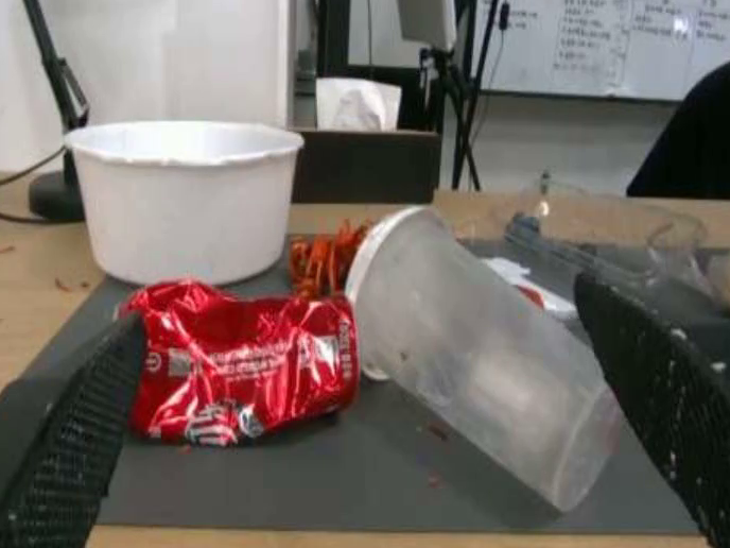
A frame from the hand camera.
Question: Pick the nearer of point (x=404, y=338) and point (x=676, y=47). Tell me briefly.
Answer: Of point (x=404, y=338) and point (x=676, y=47), the one in front from the camera's view is point (x=404, y=338).

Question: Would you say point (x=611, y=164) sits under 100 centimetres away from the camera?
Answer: no

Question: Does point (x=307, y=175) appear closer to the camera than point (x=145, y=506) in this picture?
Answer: no

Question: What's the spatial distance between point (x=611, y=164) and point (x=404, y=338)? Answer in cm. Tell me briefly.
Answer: The distance separating point (x=611, y=164) and point (x=404, y=338) is roughly 298.5 centimetres.

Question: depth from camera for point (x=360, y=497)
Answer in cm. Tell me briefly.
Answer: The camera sees point (x=360, y=497) at a depth of 24.9 centimetres.

